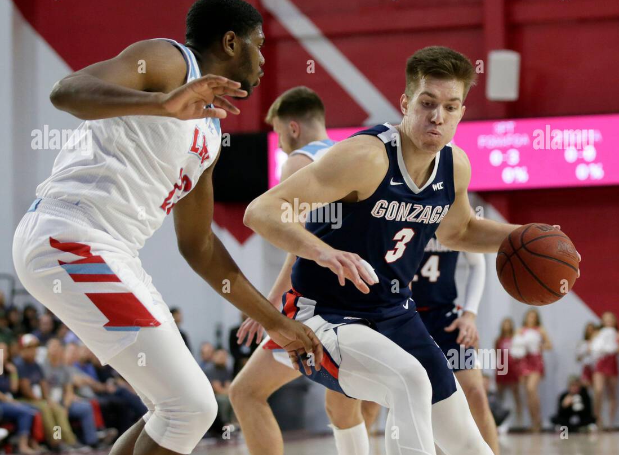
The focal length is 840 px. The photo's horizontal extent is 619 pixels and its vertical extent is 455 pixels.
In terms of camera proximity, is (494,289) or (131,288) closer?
(131,288)

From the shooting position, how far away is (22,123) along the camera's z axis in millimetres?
12158

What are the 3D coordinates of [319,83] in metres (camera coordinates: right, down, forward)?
(0.14, -2.05, 12.08)

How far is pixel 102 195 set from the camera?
2.71 metres

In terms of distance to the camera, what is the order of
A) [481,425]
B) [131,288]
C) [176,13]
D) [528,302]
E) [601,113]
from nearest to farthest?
[131,288] < [528,302] < [481,425] < [601,113] < [176,13]

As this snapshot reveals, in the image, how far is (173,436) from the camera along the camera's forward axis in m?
2.70

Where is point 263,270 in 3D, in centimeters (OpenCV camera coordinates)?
(-64, 59, 1174)

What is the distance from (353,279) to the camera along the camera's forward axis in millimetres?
2660

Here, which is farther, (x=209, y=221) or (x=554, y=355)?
(x=554, y=355)

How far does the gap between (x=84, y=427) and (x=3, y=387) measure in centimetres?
97

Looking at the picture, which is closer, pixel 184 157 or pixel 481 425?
pixel 184 157

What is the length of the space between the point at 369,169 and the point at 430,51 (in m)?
0.52

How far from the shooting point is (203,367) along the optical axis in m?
10.4

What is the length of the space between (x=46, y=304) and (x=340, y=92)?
9567 millimetres

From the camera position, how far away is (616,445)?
8.28m

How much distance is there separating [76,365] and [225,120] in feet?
14.1

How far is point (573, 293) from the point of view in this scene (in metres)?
11.2

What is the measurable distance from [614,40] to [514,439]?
5433 millimetres

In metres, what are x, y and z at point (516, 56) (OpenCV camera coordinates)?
(2.67, -2.20, 10.92)

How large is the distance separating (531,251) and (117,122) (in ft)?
5.42

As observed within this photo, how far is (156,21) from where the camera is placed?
39.6ft

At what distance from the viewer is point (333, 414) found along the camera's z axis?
3950mm

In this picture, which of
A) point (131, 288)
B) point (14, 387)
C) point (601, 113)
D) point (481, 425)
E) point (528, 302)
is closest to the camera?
point (131, 288)
